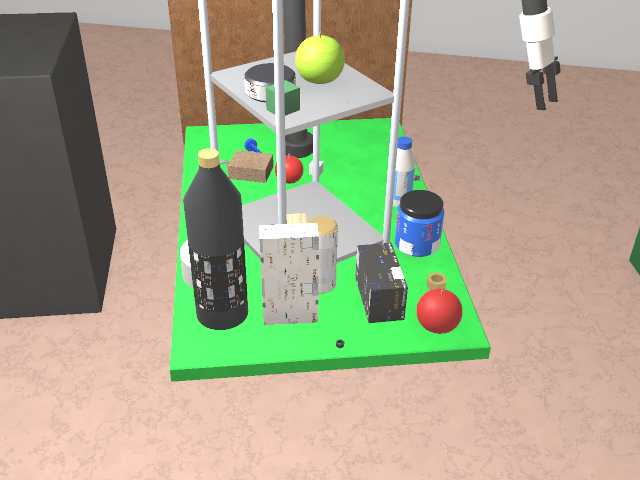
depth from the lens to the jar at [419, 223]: 1.37 m
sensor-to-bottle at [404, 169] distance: 1.50 m
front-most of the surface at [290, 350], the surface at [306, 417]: the surface at [290, 350]
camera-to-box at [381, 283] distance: 1.25 m
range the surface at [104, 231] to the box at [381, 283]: 1.68 m
